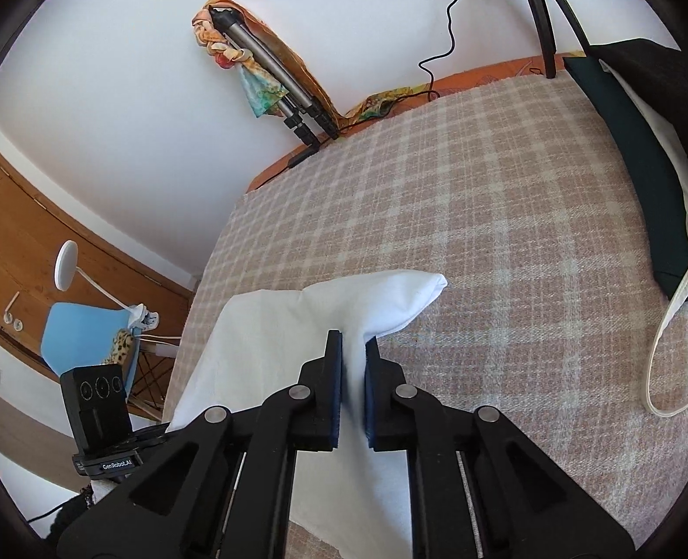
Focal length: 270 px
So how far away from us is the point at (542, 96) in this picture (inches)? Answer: 6.7
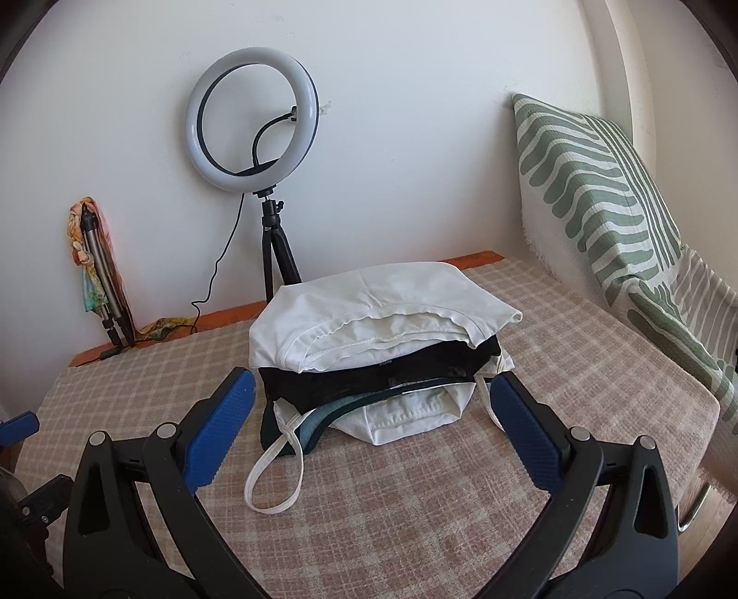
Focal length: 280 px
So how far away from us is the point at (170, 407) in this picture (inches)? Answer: 11.8
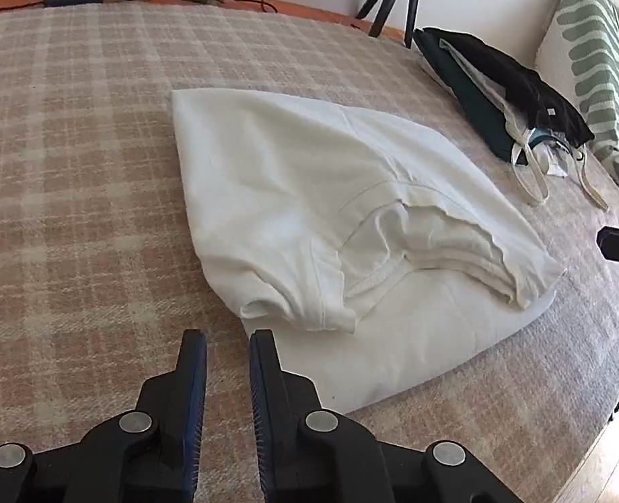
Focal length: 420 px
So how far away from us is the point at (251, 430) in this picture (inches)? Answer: 6.1
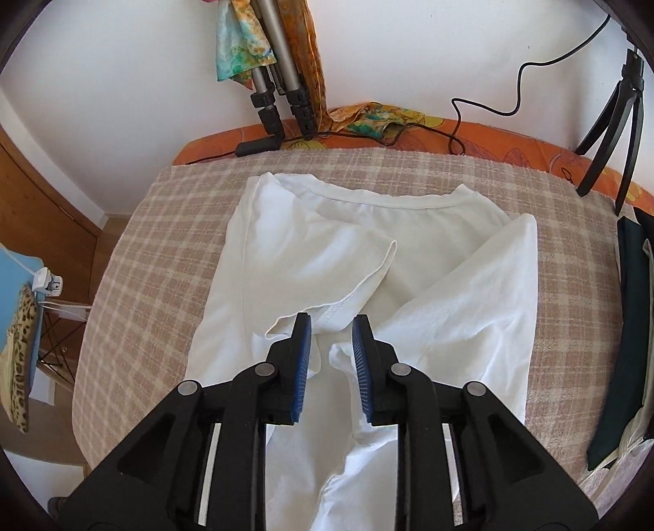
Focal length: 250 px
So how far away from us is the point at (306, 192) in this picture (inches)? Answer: 9.1
